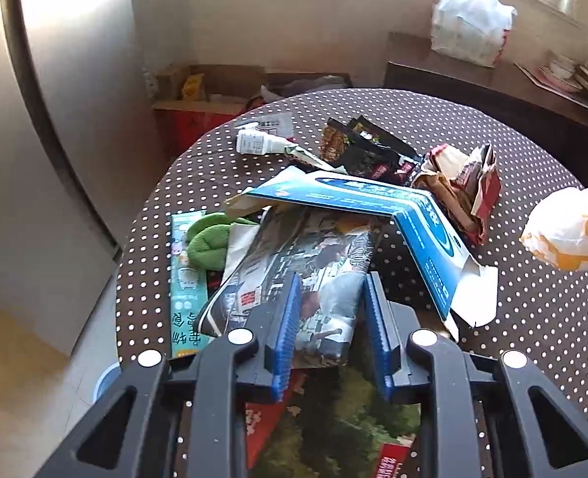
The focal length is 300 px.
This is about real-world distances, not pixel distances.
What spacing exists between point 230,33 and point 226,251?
4.038ft

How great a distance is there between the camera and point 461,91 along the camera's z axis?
0.653 meters

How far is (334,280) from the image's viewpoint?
0.422 ft

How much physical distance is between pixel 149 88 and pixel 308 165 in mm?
1228

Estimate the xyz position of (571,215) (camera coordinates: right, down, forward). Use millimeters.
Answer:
(123, -7, 94)

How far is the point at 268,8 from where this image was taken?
940 millimetres

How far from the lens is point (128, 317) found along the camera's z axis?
0.199 meters

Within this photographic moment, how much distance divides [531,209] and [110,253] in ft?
3.884

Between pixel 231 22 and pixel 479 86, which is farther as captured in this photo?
pixel 231 22

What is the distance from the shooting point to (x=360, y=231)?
144 mm

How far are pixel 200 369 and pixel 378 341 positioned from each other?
0.052 metres

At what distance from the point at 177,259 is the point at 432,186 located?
0.212 m

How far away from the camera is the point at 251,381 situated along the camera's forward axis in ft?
0.239

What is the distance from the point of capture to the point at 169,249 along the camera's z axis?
0.238 metres

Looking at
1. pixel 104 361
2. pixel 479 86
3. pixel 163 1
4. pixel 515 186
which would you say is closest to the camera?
pixel 515 186

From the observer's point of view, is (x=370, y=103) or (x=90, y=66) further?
(x=90, y=66)

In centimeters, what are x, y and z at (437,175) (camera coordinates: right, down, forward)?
(11.9, -5.2, 23.1)

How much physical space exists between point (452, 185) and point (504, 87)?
2.378 ft

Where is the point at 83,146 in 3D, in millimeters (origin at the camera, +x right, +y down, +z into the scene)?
(-655, -253, 734)

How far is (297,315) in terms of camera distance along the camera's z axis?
4.30 inches

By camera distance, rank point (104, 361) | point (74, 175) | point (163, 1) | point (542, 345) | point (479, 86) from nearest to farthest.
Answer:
1. point (542, 345)
2. point (479, 86)
3. point (74, 175)
4. point (104, 361)
5. point (163, 1)

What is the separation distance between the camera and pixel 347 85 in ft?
3.166

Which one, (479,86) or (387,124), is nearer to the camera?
(387,124)
